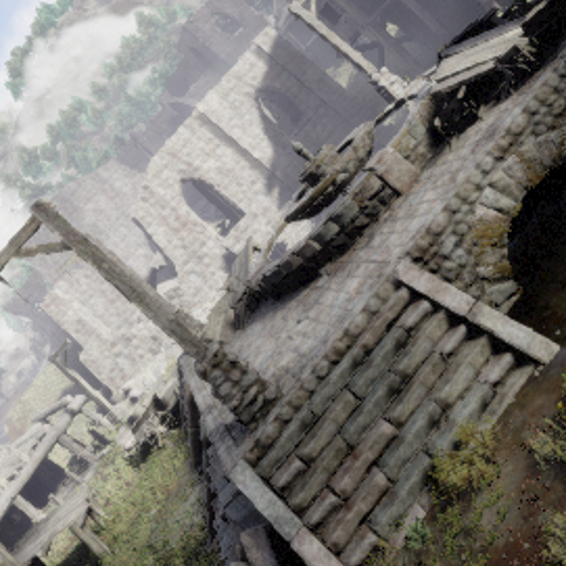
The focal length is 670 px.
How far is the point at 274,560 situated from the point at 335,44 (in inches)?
640

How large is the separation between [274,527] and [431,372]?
285 cm

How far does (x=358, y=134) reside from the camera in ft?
51.8

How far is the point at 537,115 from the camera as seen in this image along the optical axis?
10.8 meters

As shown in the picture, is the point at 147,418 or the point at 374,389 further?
the point at 147,418

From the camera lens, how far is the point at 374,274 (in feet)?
37.0

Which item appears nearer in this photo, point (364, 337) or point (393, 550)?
point (393, 550)

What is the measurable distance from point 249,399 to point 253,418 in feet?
0.99

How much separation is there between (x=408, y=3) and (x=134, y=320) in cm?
2672

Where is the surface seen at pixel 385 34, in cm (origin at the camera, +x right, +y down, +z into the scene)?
(472, -1177, 3127)

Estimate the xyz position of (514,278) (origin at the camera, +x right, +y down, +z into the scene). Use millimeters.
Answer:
(3424, -185, 11214)

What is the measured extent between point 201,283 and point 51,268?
73.5 feet

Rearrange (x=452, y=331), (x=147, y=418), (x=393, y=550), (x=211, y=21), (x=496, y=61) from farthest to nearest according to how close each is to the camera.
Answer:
(x=211, y=21)
(x=147, y=418)
(x=496, y=61)
(x=452, y=331)
(x=393, y=550)

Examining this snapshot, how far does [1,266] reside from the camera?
9.97 m

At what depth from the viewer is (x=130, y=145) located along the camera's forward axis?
63401 mm

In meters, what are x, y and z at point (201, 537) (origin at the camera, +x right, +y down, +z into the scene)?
(-1.74, 4.87, 14.14)

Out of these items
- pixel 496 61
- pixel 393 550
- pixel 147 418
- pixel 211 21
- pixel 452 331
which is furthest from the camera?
pixel 211 21

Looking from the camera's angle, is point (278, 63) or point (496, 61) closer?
point (496, 61)

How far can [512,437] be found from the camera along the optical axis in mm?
8609

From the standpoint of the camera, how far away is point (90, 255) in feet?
33.5

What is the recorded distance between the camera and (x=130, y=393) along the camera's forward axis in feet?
110

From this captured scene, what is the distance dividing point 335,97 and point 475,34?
73.7ft

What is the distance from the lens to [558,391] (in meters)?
8.52
